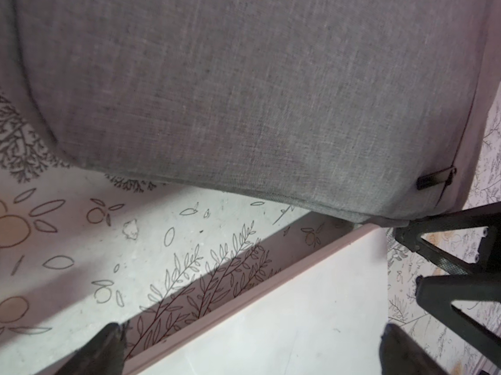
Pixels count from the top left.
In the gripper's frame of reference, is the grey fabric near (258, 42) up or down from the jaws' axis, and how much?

Up: 3.0 inches.

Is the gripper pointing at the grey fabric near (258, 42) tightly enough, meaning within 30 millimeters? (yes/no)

No.

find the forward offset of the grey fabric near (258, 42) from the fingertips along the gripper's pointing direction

~1.8 inches.

